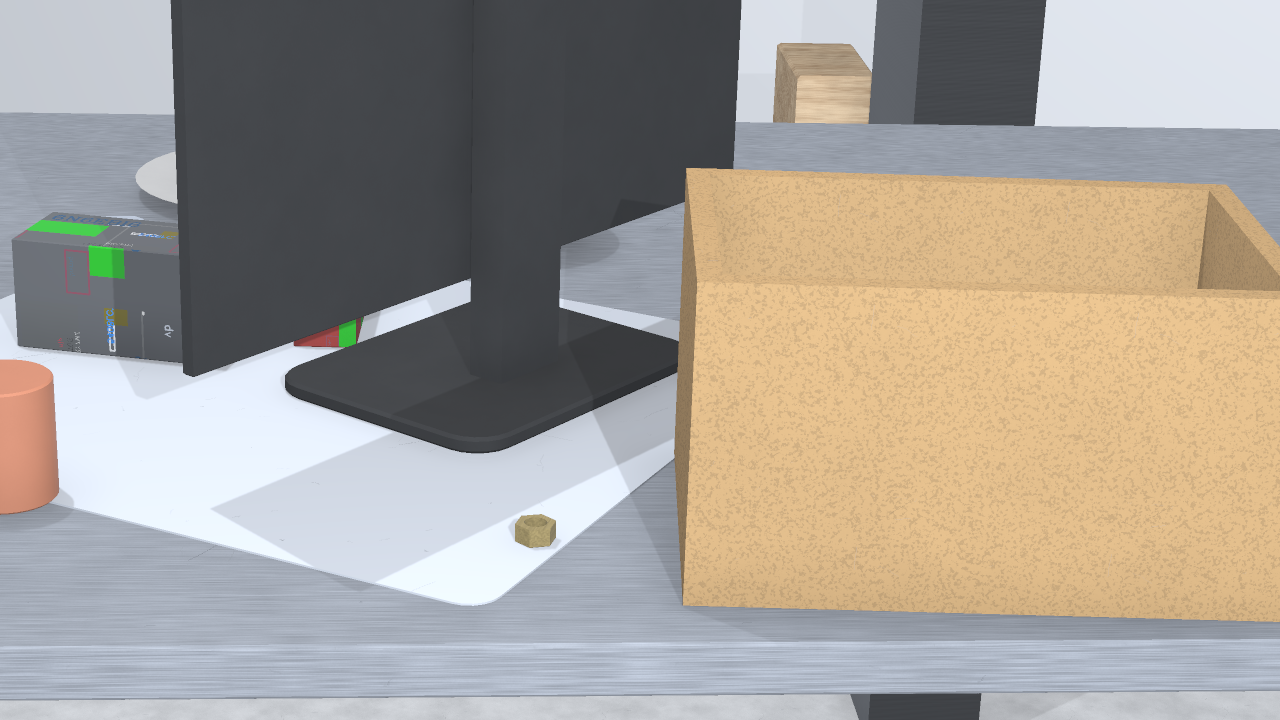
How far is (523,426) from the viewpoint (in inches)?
54.78

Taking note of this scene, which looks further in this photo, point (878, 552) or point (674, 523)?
point (674, 523)

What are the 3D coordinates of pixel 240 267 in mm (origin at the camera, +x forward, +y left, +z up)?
(1286, 213, 49)

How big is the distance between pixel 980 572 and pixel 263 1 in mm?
471

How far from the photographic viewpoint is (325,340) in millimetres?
1530

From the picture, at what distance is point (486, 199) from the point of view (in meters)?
1.42

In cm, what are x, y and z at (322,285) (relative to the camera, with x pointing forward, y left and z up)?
(134.2, 17.7, 4.2)

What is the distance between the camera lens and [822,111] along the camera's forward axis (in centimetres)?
282.8

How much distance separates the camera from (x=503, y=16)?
1.38 metres

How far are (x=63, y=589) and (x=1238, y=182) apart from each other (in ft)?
3.73

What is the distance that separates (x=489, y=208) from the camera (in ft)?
4.67

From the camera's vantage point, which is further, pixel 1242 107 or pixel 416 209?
pixel 1242 107

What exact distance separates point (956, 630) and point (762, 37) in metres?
3.06

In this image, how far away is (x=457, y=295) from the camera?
1637mm

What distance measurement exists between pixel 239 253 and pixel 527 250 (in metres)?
0.22

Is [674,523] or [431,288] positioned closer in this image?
[674,523]

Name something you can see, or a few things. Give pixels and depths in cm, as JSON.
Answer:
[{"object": "nut", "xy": [535, 530], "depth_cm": 125.5}]

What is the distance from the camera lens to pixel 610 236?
1.78m
